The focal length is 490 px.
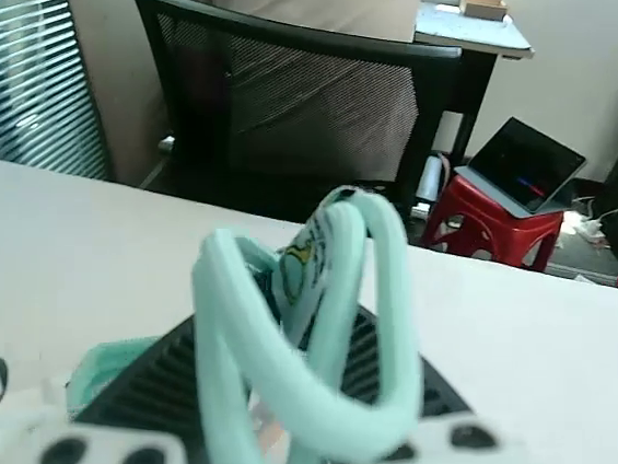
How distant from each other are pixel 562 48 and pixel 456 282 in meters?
1.953

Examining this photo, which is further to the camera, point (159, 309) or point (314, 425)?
point (159, 309)

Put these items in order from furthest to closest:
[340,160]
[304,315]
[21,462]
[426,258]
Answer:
[340,160], [426,258], [304,315], [21,462]

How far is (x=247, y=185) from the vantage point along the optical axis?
91.1 centimetres

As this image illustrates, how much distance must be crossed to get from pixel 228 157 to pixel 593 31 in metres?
1.865

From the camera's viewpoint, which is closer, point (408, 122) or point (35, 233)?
point (35, 233)

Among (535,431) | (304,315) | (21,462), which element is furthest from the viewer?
(535,431)

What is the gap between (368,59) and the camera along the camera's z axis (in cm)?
69.7

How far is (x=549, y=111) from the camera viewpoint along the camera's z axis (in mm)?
2226

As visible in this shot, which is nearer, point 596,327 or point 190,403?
point 190,403

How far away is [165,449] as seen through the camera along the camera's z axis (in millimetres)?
79

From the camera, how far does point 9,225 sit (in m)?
0.533

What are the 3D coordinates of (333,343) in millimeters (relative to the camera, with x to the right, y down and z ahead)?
(5, 22, 99)

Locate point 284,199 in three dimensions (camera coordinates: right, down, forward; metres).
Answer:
(-0.043, -0.058, 0.880)

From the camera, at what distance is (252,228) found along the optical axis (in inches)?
23.45

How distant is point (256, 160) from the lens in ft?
2.873

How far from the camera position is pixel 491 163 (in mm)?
1499

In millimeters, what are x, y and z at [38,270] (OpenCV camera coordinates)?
(-264, 38, 486)

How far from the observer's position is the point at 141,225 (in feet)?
1.850

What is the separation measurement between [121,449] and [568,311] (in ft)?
1.880

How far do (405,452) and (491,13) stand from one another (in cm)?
220.9

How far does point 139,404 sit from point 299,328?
45mm

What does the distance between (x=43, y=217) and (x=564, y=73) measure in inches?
87.17
